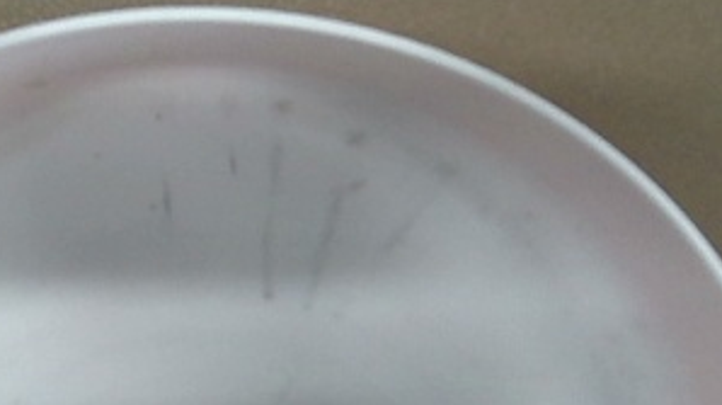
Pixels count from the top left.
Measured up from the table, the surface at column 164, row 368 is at 0 cm.
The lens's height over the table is 14 cm.
